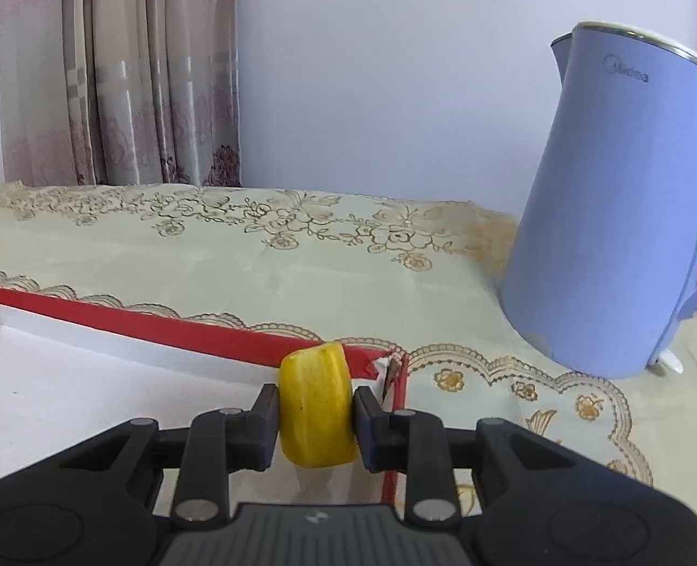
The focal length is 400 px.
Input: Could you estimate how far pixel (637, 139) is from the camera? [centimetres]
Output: approximately 18.3 cm
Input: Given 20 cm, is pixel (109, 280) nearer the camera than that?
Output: no
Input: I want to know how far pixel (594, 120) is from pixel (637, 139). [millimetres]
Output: approximately 31 mm
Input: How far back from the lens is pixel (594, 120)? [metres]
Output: approximately 0.202 m
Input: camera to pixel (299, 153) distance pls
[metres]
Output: approximately 1.122 m
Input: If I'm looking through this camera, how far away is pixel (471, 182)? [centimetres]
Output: approximately 95.9 cm
